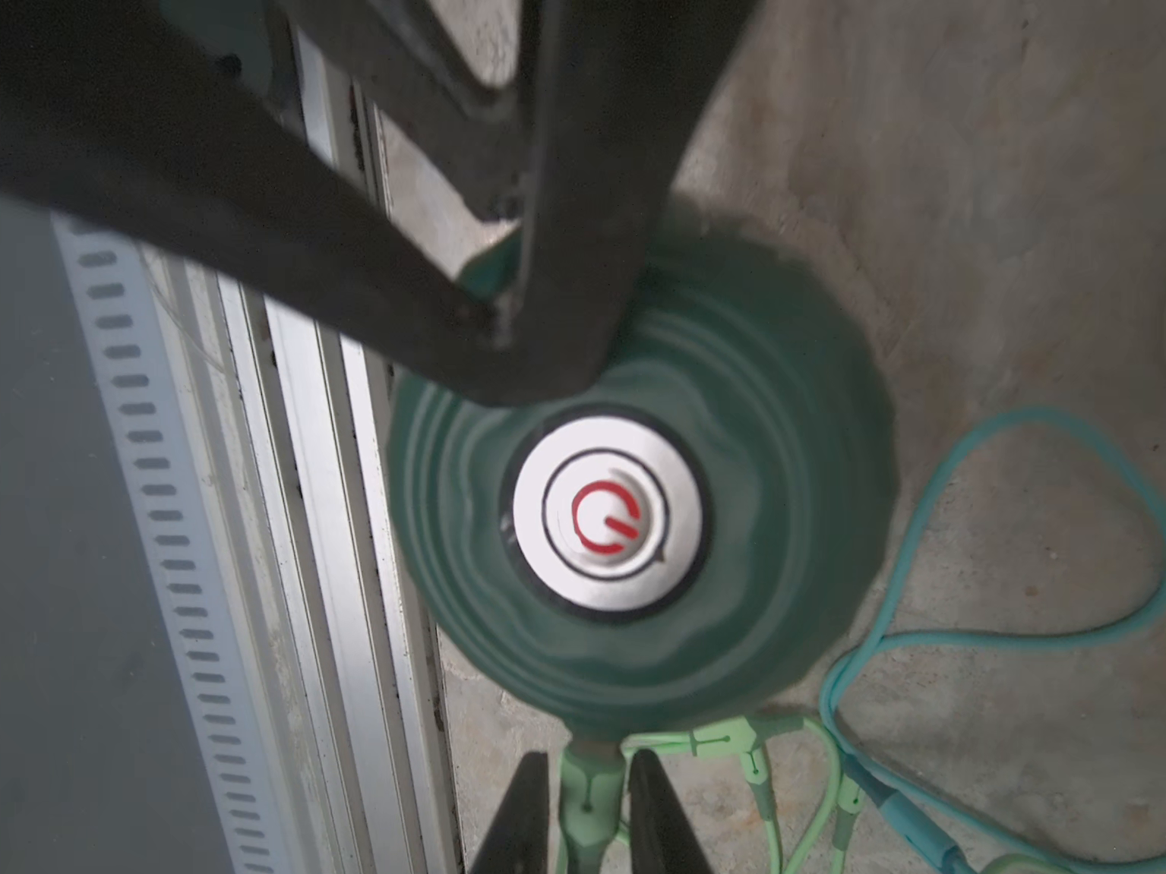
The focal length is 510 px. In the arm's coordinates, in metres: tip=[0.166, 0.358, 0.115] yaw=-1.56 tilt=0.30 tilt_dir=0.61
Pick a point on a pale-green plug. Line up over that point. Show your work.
Pale-green plug: at (589, 796)
Where the gripper would land: (588, 775)
Error right in the image ~ 0.003 m
Error up in the image ~ 0.006 m (measured in the arm's xy plane; from this camera angle, the point appears below the landing spot)
Image right, in the arm's axes = (cos(yaw), sin(yaw)) = (cos(-1.56), sin(-1.56)) = (0.011, -1.000)
Image up, in the arm's axes = (-sin(yaw), cos(yaw)) = (1.000, 0.011)
Move = error right * image right + error up * image up = 0.003 * (0.011, -1.000) + 0.006 * (1.000, 0.011) = (0.006, -0.003) m
Goal = tip + move = (0.166, 0.358) + (0.006, -0.003) = (0.172, 0.355) m
Distance to move = sqrt(0.006**2 + (-0.003)**2) = 0.007 m
Lined up already (within 0.02 m)? 0.007 < 0.02, so yes
